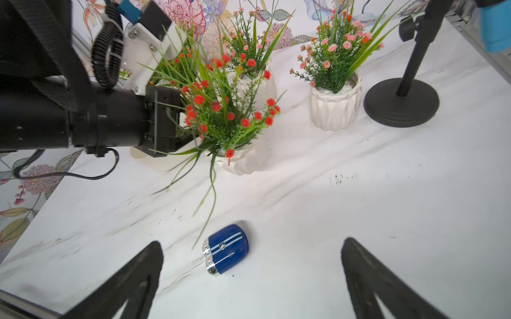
After spinning the image half a turn, is the black disc on the right-hand side?
Answer: No
Assuming x increases rightward, does the black disc have a larger x-coordinate than the image's centre pixel?
Answer: Yes
When the white ribbed pot at (334,109) is dragged toward the photo's centre, which side of it trails, right or left?
Answer: Right
